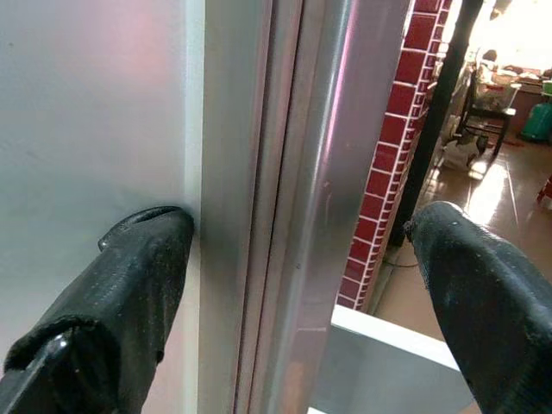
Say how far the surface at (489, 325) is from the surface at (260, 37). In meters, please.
approximately 0.074 meters

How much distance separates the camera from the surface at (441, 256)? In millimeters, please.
approximately 83 millimeters

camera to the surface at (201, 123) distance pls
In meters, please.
approximately 0.091 meters

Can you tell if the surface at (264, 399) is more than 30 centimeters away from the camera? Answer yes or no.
no

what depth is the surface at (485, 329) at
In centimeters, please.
approximately 6.8 centimeters

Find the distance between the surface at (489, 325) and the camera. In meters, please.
approximately 0.066 meters

